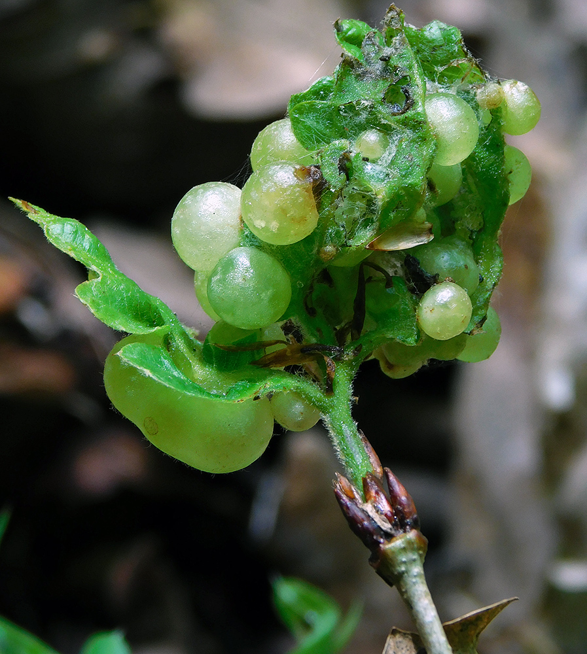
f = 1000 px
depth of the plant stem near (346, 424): 7cm
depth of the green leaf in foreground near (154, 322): 7cm
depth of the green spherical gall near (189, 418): 6cm
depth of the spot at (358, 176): 6cm
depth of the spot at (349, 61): 7cm
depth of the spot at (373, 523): 6cm
